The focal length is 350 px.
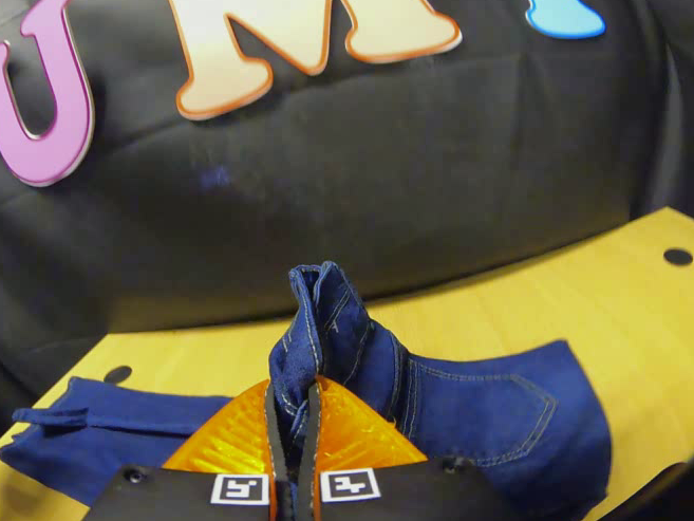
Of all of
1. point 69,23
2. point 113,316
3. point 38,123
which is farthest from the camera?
point 113,316

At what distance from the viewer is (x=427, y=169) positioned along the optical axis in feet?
1.437

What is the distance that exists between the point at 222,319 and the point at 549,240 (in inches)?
23.51

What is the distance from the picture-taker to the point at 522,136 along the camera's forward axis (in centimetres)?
41.3

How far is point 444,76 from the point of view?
37.0 cm

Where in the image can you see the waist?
(324,321)

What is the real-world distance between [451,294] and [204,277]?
15.95 inches

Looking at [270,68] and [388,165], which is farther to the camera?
[388,165]

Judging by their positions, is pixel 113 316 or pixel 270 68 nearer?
pixel 270 68

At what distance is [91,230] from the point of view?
462mm

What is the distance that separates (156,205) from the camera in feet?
1.463

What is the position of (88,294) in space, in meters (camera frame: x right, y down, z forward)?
(-0.515, 0.094, 0.536)

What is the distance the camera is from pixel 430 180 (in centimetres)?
44.7

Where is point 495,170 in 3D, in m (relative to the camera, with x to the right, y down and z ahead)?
(0.220, -0.139, 0.441)

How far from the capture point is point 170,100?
364 mm

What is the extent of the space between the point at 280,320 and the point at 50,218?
1.597ft

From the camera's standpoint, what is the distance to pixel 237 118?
15.24 inches

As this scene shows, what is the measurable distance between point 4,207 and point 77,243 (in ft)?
0.733
